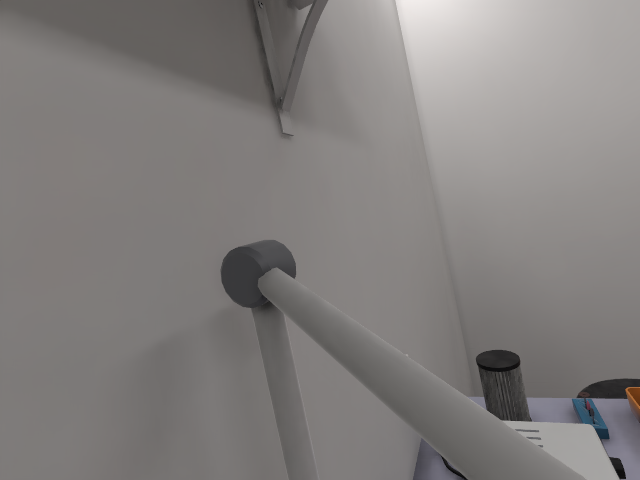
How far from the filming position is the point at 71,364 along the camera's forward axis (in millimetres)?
159

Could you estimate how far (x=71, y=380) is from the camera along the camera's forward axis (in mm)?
158

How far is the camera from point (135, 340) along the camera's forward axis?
0.620 feet

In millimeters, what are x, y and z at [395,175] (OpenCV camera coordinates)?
(196, -168, 910)

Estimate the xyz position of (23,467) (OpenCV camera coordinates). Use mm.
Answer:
(-117, 90, 138)

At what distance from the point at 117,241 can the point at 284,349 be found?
0.356 ft

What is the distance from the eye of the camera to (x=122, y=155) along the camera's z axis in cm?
20.1

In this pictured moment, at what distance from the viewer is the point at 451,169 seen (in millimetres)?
1636

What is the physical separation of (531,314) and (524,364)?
24.6cm

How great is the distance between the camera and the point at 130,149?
20.7cm

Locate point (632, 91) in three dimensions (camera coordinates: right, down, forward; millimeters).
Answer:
(1197, -569, 1342)

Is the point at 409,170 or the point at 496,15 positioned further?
the point at 496,15

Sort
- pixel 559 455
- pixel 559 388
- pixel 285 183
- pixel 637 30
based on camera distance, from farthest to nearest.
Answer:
pixel 559 388, pixel 637 30, pixel 559 455, pixel 285 183

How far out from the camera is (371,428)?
0.466 metres

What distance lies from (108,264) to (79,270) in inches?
0.58

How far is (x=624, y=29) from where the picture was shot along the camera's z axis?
4.348ft

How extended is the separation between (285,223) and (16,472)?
258 mm

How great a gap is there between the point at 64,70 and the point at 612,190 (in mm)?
1799

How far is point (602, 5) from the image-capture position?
1340 millimetres

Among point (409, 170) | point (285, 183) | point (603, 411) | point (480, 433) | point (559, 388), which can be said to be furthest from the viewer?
point (559, 388)

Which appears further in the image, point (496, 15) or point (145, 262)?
point (496, 15)

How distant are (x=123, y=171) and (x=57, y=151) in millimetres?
34
